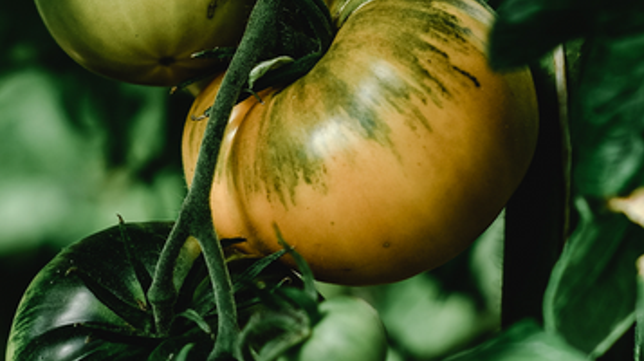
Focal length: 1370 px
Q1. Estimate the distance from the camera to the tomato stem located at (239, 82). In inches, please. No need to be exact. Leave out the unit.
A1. 12

